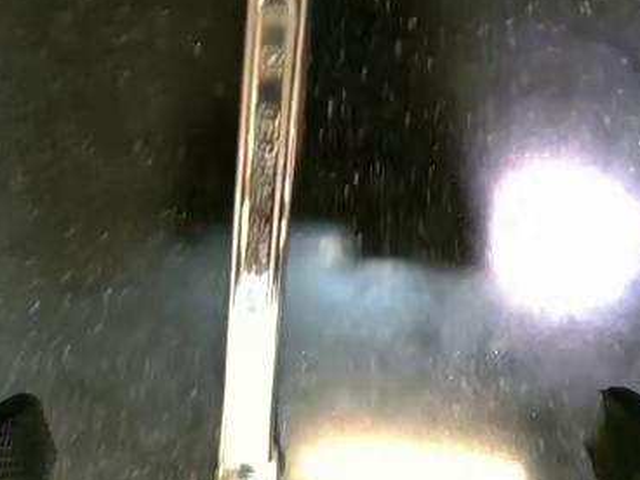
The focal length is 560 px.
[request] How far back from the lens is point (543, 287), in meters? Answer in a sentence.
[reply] It's about 0.142 m away.
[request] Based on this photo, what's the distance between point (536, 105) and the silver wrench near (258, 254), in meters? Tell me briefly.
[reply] Around 0.075 m.
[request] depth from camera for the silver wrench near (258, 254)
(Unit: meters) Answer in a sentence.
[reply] The depth is 0.143 m.
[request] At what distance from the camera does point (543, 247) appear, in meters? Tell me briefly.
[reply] Close to 0.139 m.
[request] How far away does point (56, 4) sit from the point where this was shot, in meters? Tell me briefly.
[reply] 0.129 m or so.
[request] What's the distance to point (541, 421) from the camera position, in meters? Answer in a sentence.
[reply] It's about 0.153 m away.
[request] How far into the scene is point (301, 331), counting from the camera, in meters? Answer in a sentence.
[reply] That's 0.149 m.
